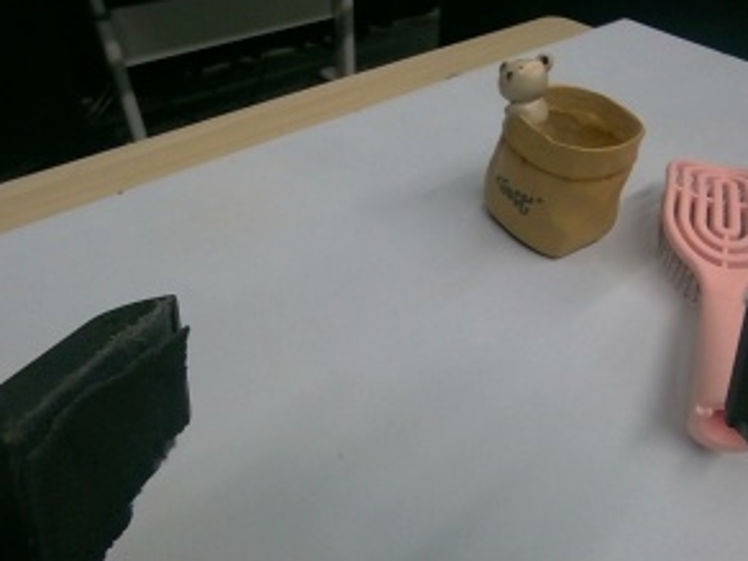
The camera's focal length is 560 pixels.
If a marble started at the pink vented hairbrush near x=728, y=213 and rolled straight toward the right edge of the photo, would it cross the photo's centre line?
no
Where, right or left, would the pink vented hairbrush near x=728, y=213 be in a left-right mirrored copy of the picture?
left
Where would you grab the tan pot near x=559, y=167, its left or right side, to pull it in toward the middle of the image?
left
